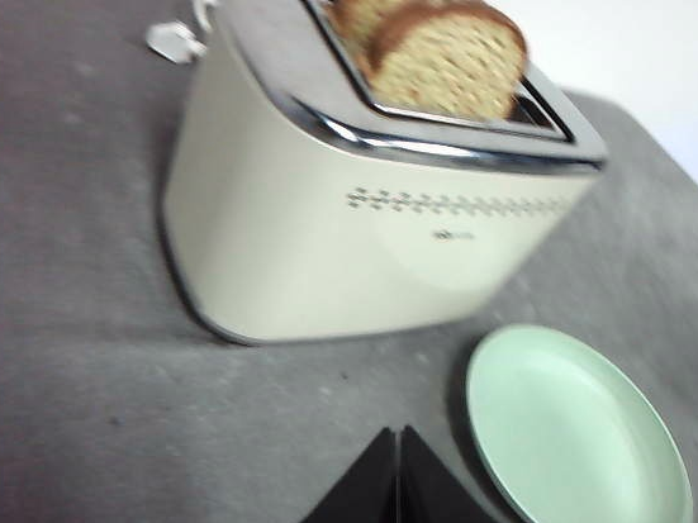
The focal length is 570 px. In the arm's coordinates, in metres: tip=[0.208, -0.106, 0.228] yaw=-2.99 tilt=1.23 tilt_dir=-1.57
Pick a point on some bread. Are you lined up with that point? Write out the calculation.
Bread: pixel (441, 57)
Going straight down, the gripper lands: below the picture
Offset right in the picture ≈ 0.023 m
Offset up in the picture ≈ 0.248 m
Picture right, in the arm's axes = (cos(yaw), sin(yaw)) = (cos(-2.99), sin(-2.99)) = (-0.989, -0.151)
Picture up, in the arm's axes = (-sin(yaw), cos(yaw)) = (0.151, -0.989)
Move = offset right × picture right + offset up × picture up = 0.023 × (-0.989, -0.151) + 0.248 × (0.151, -0.989) = (0.015, -0.249) m
Target = tip + move = (0.208, -0.106) + (0.015, -0.249) = (0.223, -0.355) m
Distance to move = √(0.015² + (-0.249)²) = 0.249 m
Lined up (within 0.02 m)? 0.249 ≥ 0.02, so no
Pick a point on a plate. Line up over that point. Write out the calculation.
Plate: pixel (577, 445)
Going straight down, the gripper lands: below the picture
Offset right in the picture ≈ 0.247 m
Offset up in the picture ≈ 0.199 m
Picture right, in the arm's axes = (cos(yaw), sin(yaw)) = (cos(-2.99), sin(-2.99)) = (-0.989, -0.151)
Picture up, in the arm's axes = (-sin(yaw), cos(yaw)) = (0.151, -0.989)
Move = offset right × picture right + offset up × picture up = 0.247 × (-0.989, -0.151) + 0.199 × (0.151, -0.989) = (-0.214, -0.234) m
Target = tip + move = (0.208, -0.106) + (-0.214, -0.234) = (-0.006, -0.340) m
Distance to move = √((-0.214)² + (-0.234)²) = 0.317 m
Lined up already (within 0.02 m)? 0.317 ≥ 0.02, so no
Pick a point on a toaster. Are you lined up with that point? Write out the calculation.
Toaster: pixel (351, 215)
Going straight down, the gripper lands: below the picture
Offset right in the picture ≈ 0.001 m
Offset up in the picture ≈ 0.180 m
Picture right, in the arm's axes = (cos(yaw), sin(yaw)) = (cos(-2.99), sin(-2.99)) = (-0.989, -0.151)
Picture up, in the arm's axes = (-sin(yaw), cos(yaw)) = (0.151, -0.989)
Move = offset right × picture right + offset up × picture up = 0.001 × (-0.989, -0.151) + 0.180 × (0.151, -0.989) = (0.026, -0.178) m
Target = tip + move = (0.208, -0.106) + (0.026, -0.178) = (0.234, -0.284) m
Distance to move = √(0.026² + (-0.178)²) = 0.180 m
Lined up (within 0.02 m)? 0.180 ≥ 0.02, so no
